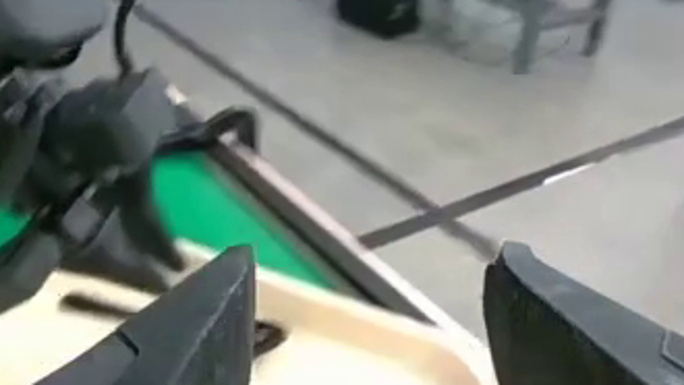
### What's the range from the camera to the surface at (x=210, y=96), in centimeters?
277.2 cm

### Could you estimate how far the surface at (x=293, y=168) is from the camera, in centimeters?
232.4 cm

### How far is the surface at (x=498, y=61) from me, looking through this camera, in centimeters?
329.8 cm

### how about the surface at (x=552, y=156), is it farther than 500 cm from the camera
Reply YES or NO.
NO

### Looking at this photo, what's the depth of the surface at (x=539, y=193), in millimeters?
2303 mm

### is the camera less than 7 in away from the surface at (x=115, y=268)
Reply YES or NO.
NO

